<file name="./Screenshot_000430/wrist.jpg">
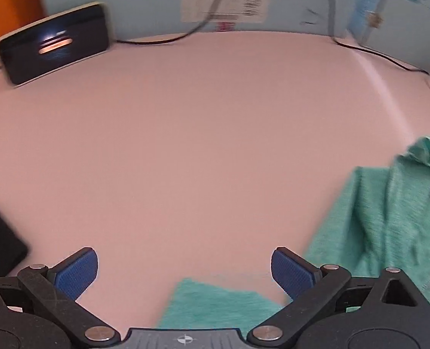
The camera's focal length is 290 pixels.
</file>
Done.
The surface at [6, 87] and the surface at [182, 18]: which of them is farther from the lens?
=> The surface at [182, 18]
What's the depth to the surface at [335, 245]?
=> 233 mm
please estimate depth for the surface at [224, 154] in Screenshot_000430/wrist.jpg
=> 269 mm
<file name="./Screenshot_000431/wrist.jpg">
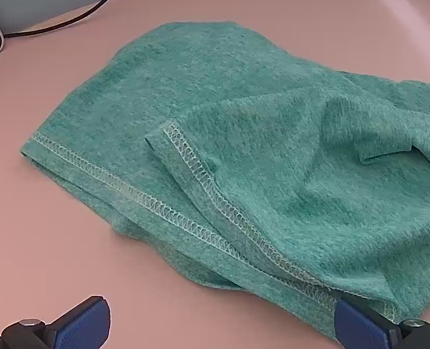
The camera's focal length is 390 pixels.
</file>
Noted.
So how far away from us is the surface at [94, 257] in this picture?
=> 222 mm
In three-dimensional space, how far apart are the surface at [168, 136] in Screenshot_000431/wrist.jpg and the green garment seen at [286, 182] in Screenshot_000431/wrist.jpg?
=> 74 mm
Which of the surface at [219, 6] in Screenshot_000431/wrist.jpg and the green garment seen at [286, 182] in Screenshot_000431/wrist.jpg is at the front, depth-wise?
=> The green garment seen at [286, 182] in Screenshot_000431/wrist.jpg
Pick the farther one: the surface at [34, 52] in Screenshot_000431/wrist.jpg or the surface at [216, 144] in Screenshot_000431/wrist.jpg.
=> The surface at [34, 52] in Screenshot_000431/wrist.jpg
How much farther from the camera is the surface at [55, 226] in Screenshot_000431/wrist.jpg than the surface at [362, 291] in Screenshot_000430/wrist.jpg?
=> 150 mm
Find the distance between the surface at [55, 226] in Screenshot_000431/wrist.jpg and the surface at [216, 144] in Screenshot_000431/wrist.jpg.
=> 112 mm
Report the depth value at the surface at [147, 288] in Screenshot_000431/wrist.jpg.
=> 212 mm
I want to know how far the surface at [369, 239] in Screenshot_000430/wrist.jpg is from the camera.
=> 239 mm
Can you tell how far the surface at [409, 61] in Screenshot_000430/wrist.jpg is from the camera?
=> 456 mm
